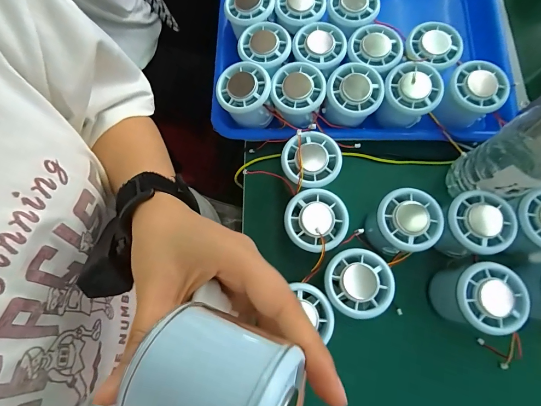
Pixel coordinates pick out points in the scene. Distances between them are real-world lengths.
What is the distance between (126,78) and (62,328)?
0.230 m

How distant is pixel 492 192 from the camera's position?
10.92 inches

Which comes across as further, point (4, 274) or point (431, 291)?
point (431, 291)

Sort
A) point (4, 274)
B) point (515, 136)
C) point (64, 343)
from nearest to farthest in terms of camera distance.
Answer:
point (4, 274) → point (64, 343) → point (515, 136)

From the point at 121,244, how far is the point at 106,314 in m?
0.117

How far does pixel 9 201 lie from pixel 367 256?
26.3 cm

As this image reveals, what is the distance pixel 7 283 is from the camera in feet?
0.621

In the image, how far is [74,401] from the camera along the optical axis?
0.245m

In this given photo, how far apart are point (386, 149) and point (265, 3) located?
0.214 meters

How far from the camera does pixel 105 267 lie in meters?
0.206

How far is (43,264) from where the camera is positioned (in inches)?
8.27

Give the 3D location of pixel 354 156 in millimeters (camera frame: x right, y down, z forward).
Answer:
(97, -53, 352)

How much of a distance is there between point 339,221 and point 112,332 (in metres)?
0.238

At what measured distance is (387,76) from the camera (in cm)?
31.5

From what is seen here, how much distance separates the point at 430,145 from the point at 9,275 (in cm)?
39.5

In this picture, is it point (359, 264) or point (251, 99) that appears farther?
point (251, 99)

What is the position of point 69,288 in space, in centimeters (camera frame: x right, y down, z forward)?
(-16.1, 6.8, 24.5)

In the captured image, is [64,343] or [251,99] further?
[251,99]

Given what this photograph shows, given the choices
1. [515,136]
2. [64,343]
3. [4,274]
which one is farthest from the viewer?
[515,136]

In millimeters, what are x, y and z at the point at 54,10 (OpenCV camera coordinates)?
(-150, -134, 213)

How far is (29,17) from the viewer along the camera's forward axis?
20.3cm

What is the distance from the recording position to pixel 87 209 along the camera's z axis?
235 millimetres

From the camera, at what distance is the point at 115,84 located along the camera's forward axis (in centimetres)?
29.3
